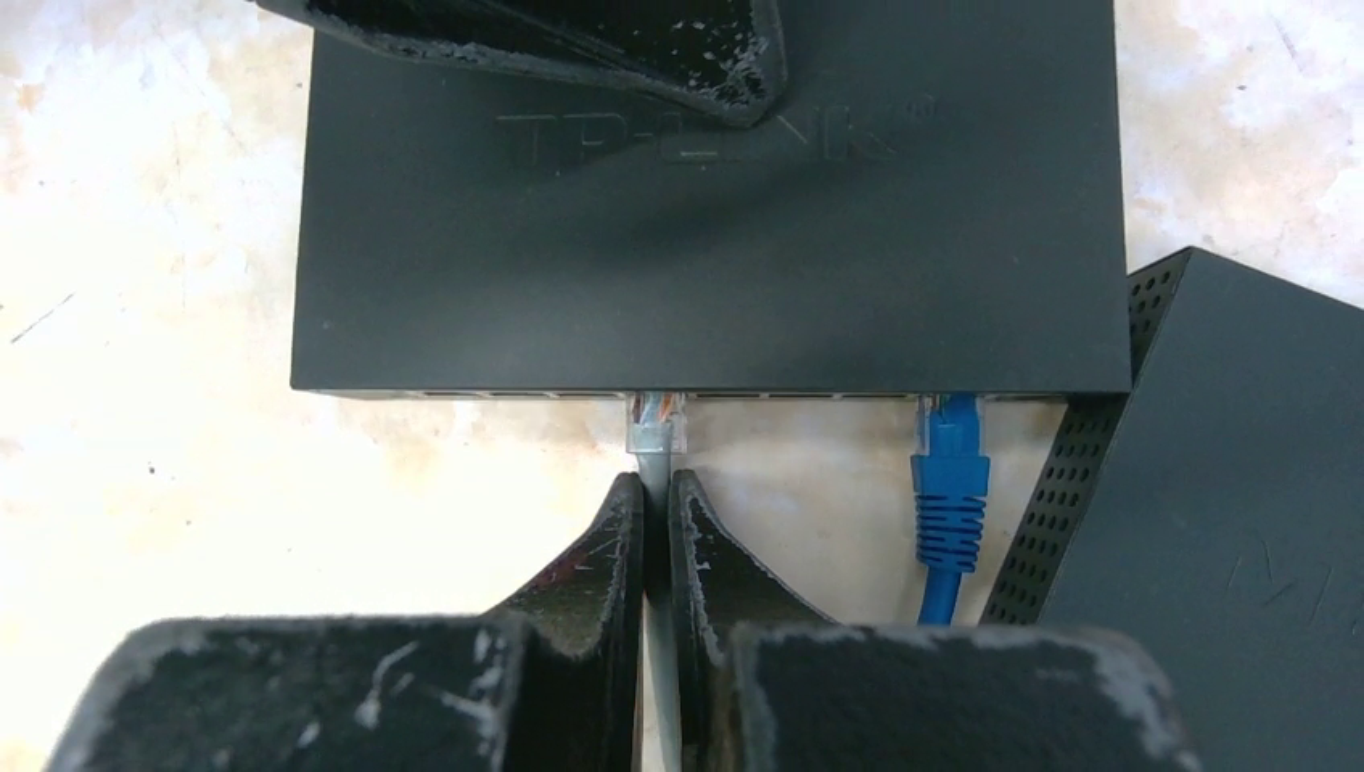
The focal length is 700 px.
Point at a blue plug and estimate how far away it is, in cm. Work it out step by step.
Position in the image: (948, 467)
Edges: (915, 511), (985, 508)
Apparent span = √((985 − 915)² + (511 − 508)²) = 70 px
Real span ≈ 1.3 cm
Depth = focal length × real span / apparent span = 700 × 1.3 / 70 = 13.0 cm
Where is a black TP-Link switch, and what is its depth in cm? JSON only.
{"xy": [706, 209], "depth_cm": 13.1}
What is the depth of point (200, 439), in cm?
16.3
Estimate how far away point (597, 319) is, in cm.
13.2
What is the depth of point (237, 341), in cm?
16.5
